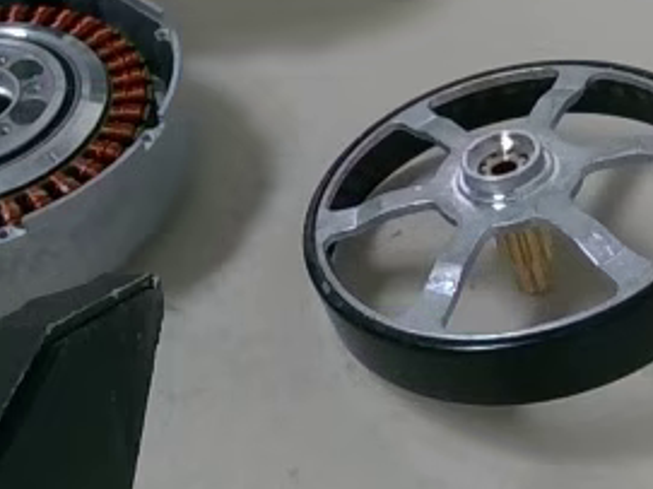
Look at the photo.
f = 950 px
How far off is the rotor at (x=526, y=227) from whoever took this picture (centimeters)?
16.8 cm
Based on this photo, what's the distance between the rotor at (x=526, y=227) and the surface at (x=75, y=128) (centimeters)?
9.2 cm
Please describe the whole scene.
Parts that look like they come from an electric motor sit on a pale surface. On the left is a round grey housing with a ring of copper coils, and on the right is a silver spoked wheel with a black rim and a brass-coloured gear under its hub. A dark, angular gripper finger reaches in from the lower left.
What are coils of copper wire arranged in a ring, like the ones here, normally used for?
Creating a magnetic field in a motor
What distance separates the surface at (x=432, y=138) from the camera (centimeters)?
18.7 cm
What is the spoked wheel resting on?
A pale, plain surface
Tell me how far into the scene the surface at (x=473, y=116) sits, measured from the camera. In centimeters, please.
19.6 cm
